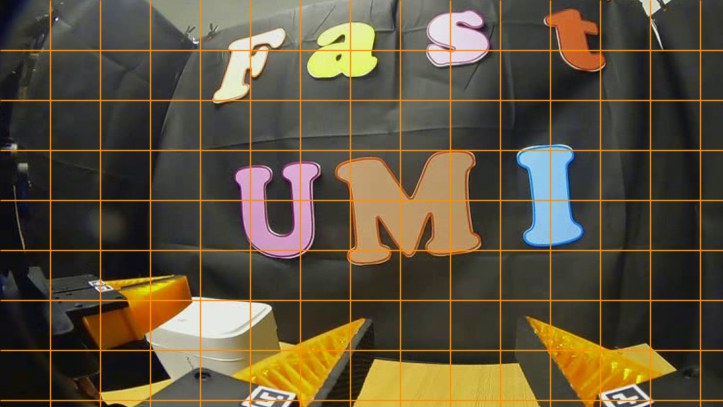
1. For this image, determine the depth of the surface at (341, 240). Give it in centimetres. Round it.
89 centimetres
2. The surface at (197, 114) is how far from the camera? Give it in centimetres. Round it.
112 centimetres
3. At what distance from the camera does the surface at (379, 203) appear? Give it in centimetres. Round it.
86 centimetres
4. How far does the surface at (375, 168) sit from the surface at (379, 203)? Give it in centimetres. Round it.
11 centimetres
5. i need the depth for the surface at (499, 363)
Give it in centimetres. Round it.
72 centimetres
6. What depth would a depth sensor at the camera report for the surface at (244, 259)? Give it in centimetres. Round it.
97 centimetres
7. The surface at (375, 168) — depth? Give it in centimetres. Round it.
88 centimetres
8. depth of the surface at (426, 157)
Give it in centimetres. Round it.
84 centimetres
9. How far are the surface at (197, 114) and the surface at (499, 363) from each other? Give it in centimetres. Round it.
143 centimetres
